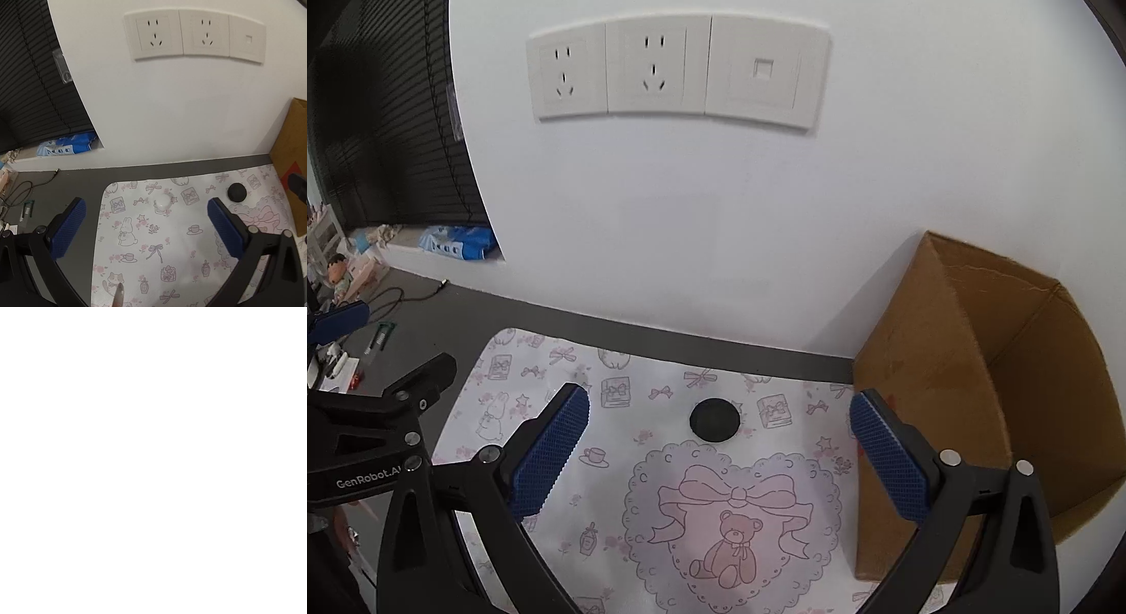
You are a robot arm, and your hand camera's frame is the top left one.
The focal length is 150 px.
1. Measure the straight-line distance from the patterned mat located at (167,236) to the blue packet located at (68,146).
0.336 m
2. Measure the straight-line distance from the spot at pixel (164,47) to the black round puck located at (237,192).
0.341 m
3. Measure the straight-line distance from the spot at pixel (107,215) to the dark grey desk located at (68,189).
0.172 m
4. Measure the straight-line distance from the spot at pixel (179,116) to the spot at pixel (132,129).
0.106 m
